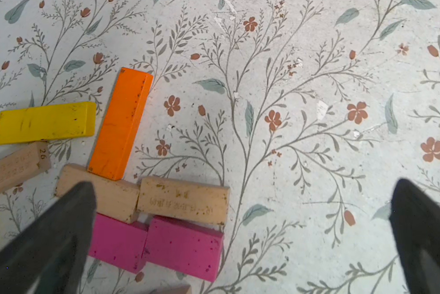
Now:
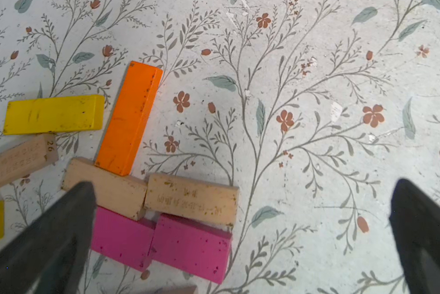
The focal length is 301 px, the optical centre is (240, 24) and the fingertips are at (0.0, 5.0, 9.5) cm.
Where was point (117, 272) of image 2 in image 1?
[112, 275]
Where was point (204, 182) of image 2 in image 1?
[195, 183]
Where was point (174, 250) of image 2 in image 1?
[167, 251]
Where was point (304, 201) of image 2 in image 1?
[293, 197]
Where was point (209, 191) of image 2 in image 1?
[200, 192]
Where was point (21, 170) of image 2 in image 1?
[14, 179]
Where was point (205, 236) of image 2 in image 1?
[197, 236]
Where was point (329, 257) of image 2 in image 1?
[318, 251]
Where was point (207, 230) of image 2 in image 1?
[199, 230]
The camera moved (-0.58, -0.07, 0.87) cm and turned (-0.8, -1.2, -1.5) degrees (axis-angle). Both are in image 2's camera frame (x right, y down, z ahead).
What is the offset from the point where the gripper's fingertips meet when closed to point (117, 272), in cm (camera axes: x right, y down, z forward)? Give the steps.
Match in image 1: (112, 275)
Lens distortion: small
Without the rotation = (112, 275) rotated by (0.8, 1.2, 1.5) degrees = (114, 263)
Shift in y = 263 − 272 = -9 px, too small to triangulate
Depth by eye ≈ 24.5 cm
Right of the camera ≈ -10.0 cm
Down from the camera ≈ 18.9 cm
From the fingertips = (right, down, depth) − fingertips = (-10.0, 18.9, 24.5) − (0.0, 5.0, 9.5) = (-10.0, 13.9, 15.0) cm
Would closing now pinch that exact spot? no
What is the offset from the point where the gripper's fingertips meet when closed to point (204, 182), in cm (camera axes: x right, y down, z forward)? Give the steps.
Match in image 1: (195, 183)
Lens distortion: small
Without the rotation = (195, 183) rotated by (0.8, 1.2, 1.5) degrees = (198, 176)
Shift in x = 198 − 204 = -6 px, too small to triangulate
Depth by eye ≈ 24.9 cm
Right of the camera ≈ -3.0 cm
Down from the camera ≈ 12.2 cm
From the fingertips = (right, down, depth) − fingertips = (-3.0, 12.2, 24.9) − (0.0, 5.0, 9.5) = (-3.0, 7.2, 15.4) cm
Would closing now pinch that exact spot? no
